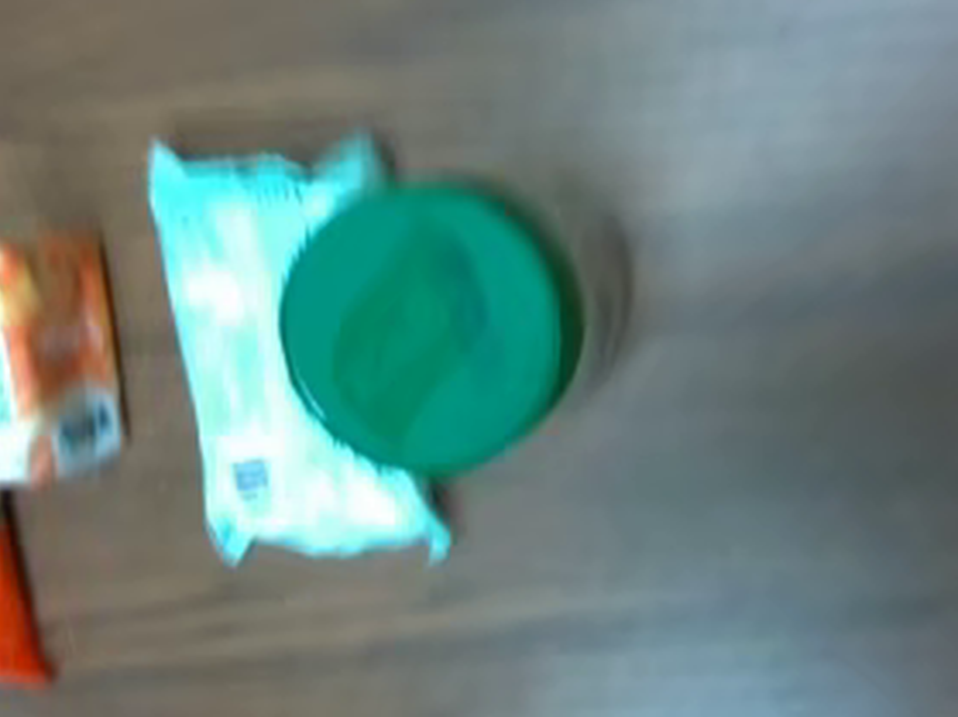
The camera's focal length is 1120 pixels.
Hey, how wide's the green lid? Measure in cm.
about 6.4 centimetres
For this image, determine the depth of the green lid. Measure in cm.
about 24.4 centimetres
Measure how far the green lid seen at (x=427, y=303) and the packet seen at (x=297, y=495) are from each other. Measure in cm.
about 11.4 centimetres
